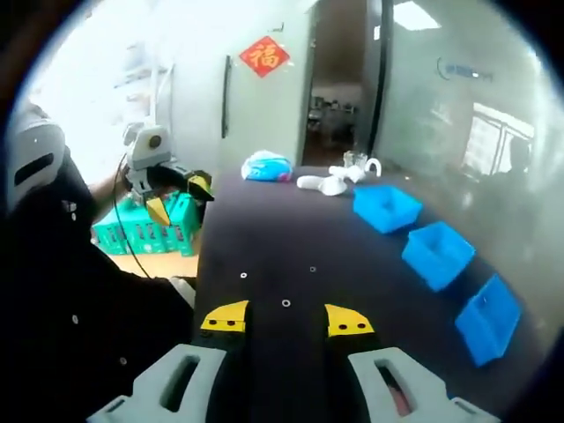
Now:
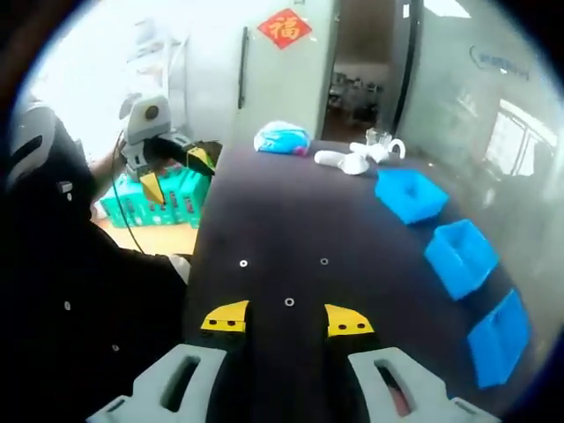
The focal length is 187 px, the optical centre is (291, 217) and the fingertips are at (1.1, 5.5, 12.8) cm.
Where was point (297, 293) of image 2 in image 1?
[294, 295]
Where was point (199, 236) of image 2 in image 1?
[201, 251]
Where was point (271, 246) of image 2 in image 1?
[266, 257]
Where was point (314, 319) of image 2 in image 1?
[313, 319]
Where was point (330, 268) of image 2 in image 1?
[320, 274]
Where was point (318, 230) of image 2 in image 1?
[305, 244]
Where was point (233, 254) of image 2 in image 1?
[232, 265]
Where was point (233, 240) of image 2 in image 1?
[232, 253]
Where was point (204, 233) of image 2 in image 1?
[205, 248]
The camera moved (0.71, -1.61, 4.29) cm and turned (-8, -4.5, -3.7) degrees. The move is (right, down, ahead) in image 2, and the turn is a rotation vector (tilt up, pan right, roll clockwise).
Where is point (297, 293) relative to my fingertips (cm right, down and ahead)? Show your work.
Match in image 1: (294, 295)
Lens distortion: small
Corrected for the turn = (294, 295) rotated by (8, 4.5, 3.7) degrees = (304, 267)
Parallax in y = 267 − 293 = -26 px
Pixels from centre = 267 − 217 = 50 px
Depth = (focal length × move down − pixels from centre × move ahead) ÷ parallax = (187 × (-1.61) − 50 × 4.29) ÷ (-26) = (-301.07 − 214.5) ÷ (-26) = -515.57 ÷ (-26) = 19.8 cm
Right of the camera ≈ 0.7 cm
Down from the camera ≈ 8.6 cm
From the fingertips = (right, down, depth) − fingertips = (0.7, 8.6, 19.8) − (1.1, 5.5, 12.8) = (-0.4, 3.1, 7.0) cm
Is that point where the fingertips would close? no
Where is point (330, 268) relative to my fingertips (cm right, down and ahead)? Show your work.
Match in image 1: (320, 274)
Lens distortion: small
Corrected for the turn = (320, 274) rotated by (8, 4.5, 3.7) degrees = (331, 249)
Parallax in y = 249 − 268 = -19 px
Pixels from centre = 249 − 217 = 32 px
Depth = (focal length × move down − pixels from centre × move ahead) ÷ parallax = (187 × (-1.61) − 32 × 4.29) ÷ (-19) = (-301.07 − 137.28) ÷ (-19) = -438.35 ÷ (-19) = 23.1 cm
Right of the camera ≈ 5.1 cm
Down from the camera ≈ 6.5 cm
From the fingertips = (right, down, depth) − fingertips = (5.1, 6.5, 23.1) − (1.1, 5.5, 12.8) = (4.0, 1.0, 10.3) cm
Is that point where the fingertips would close? no
